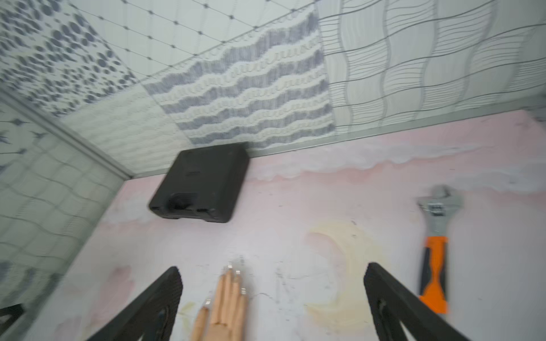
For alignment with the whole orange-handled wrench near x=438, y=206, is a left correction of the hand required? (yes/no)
No.
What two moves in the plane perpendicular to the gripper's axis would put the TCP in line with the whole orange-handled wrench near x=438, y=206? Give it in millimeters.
Right 258 millimeters, then down 95 millimeters.
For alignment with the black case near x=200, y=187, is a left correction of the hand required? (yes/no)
Yes.
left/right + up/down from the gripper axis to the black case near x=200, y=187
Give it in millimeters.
Left 169 millimeters, then down 155 millimeters.
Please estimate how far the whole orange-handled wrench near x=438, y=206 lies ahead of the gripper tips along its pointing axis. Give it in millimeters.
177 millimeters.
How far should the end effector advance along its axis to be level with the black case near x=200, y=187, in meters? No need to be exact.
0.32 meters.
